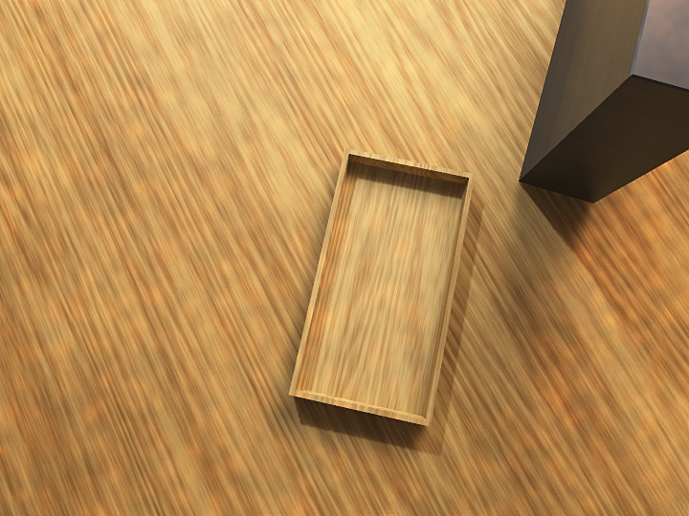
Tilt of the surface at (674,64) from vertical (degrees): 90°
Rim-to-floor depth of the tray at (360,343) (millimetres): 13 mm
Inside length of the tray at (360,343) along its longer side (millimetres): 148 mm
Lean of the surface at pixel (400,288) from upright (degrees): 90°
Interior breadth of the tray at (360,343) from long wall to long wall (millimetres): 77 mm
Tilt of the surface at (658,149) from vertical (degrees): 0°
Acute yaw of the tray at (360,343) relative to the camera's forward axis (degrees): 15°
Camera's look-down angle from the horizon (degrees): 80°
